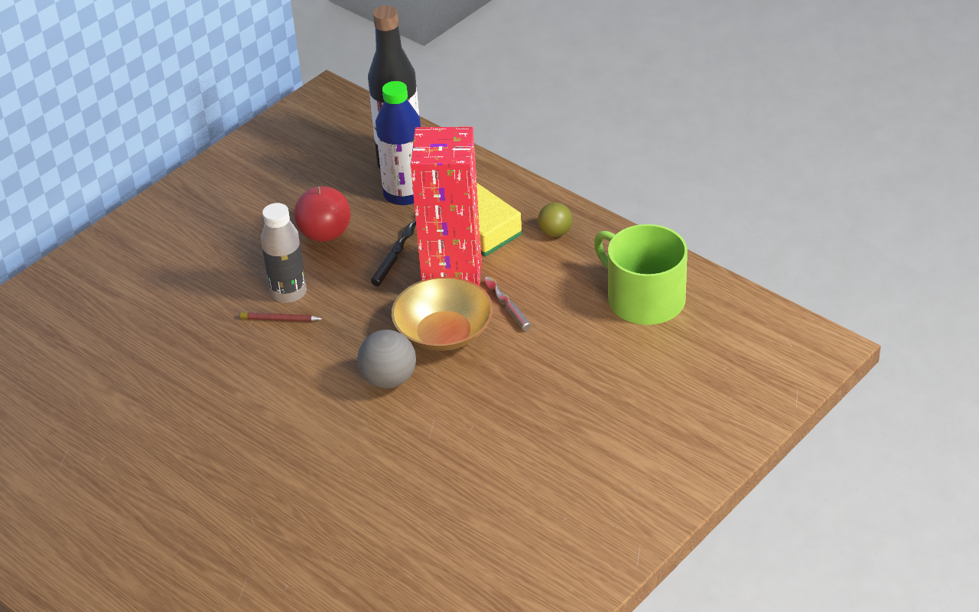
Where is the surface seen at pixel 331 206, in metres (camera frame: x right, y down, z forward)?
(-0.194, -0.122, 2.260)

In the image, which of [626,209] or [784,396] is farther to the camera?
[626,209]

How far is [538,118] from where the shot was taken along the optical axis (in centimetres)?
399.4

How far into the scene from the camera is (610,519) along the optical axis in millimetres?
1946

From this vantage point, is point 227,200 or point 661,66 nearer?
point 227,200

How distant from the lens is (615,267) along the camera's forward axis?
6.992ft

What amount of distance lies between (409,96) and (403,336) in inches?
14.97

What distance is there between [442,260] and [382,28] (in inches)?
12.07

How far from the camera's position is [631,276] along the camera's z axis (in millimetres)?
2119

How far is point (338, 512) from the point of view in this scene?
1970mm

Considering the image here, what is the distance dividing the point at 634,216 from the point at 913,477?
0.850 meters

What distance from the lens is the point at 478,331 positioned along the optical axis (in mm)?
2118

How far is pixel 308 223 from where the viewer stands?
2261mm

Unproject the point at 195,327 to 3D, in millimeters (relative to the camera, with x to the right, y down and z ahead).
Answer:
(-350, 25, 2196)

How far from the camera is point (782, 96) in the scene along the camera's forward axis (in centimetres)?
401.5

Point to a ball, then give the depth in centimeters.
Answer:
(386,359), 205.9 centimeters

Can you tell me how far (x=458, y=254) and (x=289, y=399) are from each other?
10.36 inches

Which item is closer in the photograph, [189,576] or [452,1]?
[189,576]
